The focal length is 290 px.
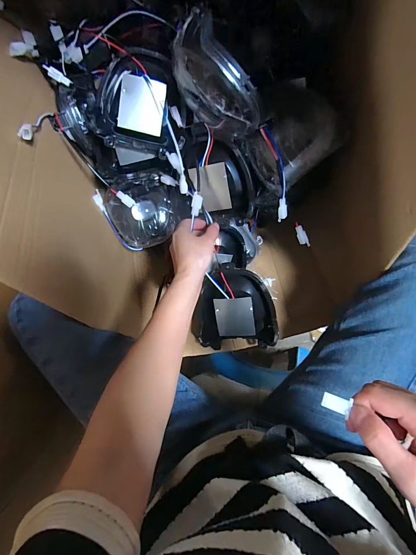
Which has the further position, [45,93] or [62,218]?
[45,93]

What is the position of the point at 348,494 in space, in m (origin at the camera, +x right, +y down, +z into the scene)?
(0.134, 0.208, 0.271)

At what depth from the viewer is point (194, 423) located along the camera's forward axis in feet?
1.26

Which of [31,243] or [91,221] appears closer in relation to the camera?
[31,243]

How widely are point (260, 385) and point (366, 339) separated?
0.23 m

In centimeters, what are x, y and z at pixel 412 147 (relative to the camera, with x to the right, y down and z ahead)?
(20.3, -12.8, 28.9)

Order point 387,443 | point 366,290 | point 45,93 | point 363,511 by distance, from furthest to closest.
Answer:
1. point 45,93
2. point 366,290
3. point 363,511
4. point 387,443

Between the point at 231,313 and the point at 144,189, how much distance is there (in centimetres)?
27.0

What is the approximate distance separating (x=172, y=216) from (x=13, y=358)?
1.068ft

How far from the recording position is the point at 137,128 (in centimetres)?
44.1

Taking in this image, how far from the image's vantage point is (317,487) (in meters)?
0.24

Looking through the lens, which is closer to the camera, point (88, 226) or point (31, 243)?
point (31, 243)

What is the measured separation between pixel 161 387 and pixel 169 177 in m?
0.35

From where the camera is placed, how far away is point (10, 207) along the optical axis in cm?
31.0

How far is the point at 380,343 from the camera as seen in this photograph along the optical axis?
34.5 centimetres

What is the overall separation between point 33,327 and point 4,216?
5.31 inches

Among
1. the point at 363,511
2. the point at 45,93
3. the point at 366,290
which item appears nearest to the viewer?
the point at 363,511

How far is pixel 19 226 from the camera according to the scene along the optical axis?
1.023 feet

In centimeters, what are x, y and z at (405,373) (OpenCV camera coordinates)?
(23.2, 11.3, 33.6)

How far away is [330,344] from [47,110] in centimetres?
54.3

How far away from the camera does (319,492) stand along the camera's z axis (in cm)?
24.3

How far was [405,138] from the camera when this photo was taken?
0.983 ft

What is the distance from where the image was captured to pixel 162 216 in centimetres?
54.5
